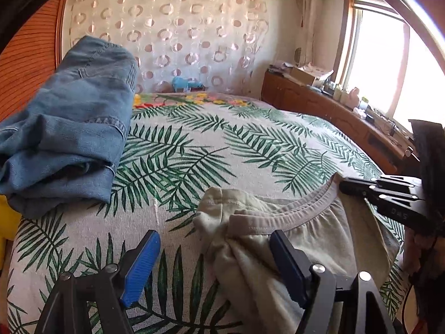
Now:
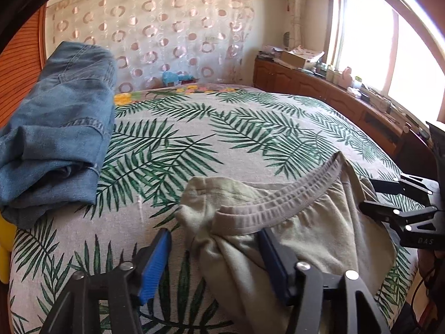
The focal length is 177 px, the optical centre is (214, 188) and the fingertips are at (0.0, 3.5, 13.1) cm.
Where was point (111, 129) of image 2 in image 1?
[128, 131]
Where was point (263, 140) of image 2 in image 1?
[273, 157]
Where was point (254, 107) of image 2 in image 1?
[264, 123]
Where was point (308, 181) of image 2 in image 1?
[313, 199]
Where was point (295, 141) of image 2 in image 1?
[302, 159]
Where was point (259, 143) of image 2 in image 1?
[269, 159]
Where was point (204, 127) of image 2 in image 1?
[218, 139]
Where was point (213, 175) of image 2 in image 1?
[227, 186]
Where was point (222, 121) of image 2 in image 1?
[235, 135]
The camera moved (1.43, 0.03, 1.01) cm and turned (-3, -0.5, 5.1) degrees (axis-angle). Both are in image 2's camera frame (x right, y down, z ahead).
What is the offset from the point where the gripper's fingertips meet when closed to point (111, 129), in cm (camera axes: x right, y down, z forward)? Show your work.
Same point in image 1: (128, 131)
Lens distortion: too large to triangulate
Depth ~ 19.5 cm
Right of the camera ~ -13.6 cm
Down from the camera ~ -7.8 cm
From the fingertips = (right, down, depth) - fingertips = (-13.6, -7.8, 19.5) - (0.0, 3.5, 13.1) = (-13.6, -11.3, 6.4) cm
Between the fingers? no
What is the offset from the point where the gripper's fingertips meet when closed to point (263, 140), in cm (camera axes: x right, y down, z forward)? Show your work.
Same point in image 1: (273, 157)
Lens distortion: small
Corrected for the turn = (273, 157) rotated by (3, 0.5, -5.1) degrees = (272, 142)
Parallax in x = 272 - 263 = 9 px, too small to triangulate
Depth ~ 21.6 cm
Right of the camera ~ 6.4 cm
Down from the camera ~ -6.2 cm
From the fingertips = (right, down, depth) - fingertips = (6.4, -6.2, 21.6) - (0.0, 3.5, 13.1) = (6.4, -9.7, 8.5) cm
Between the fingers? no
